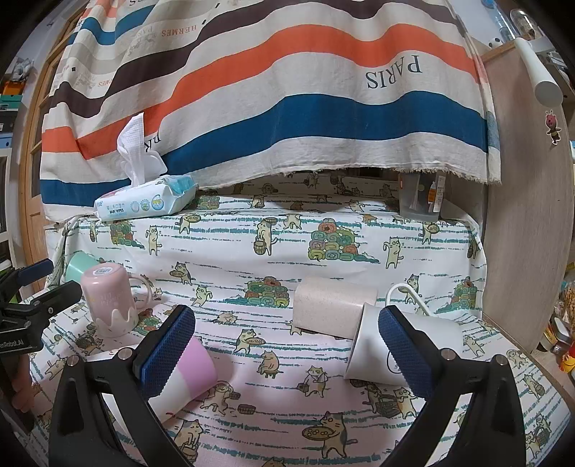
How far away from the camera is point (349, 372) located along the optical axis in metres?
0.173

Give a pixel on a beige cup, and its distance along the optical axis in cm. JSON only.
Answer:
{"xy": [330, 309], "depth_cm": 26.3}

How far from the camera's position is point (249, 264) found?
32.8cm

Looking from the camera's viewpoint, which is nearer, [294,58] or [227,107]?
[294,58]

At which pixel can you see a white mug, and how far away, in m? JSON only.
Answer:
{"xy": [370, 348], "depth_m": 0.166}

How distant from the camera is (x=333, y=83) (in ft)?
0.835

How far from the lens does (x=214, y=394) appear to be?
175 millimetres

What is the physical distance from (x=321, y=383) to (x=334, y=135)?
30.8 cm

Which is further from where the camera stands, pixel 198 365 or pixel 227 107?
pixel 227 107

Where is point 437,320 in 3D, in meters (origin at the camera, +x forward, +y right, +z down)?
(0.176, 0.151, 0.079)

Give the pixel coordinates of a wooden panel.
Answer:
(521,216)

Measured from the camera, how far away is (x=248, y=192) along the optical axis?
464 millimetres

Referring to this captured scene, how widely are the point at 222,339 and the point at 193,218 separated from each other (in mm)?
192

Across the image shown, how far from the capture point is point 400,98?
250 mm

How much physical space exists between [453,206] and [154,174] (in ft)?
2.010

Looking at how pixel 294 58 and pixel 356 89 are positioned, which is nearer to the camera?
pixel 294 58

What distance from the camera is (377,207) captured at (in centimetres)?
39.1

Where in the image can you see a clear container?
[420,200]

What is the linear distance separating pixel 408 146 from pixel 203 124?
1.133 ft

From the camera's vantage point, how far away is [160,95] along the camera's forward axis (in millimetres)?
342

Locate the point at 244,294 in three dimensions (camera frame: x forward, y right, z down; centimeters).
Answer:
(36.3, -7.2, 8.7)
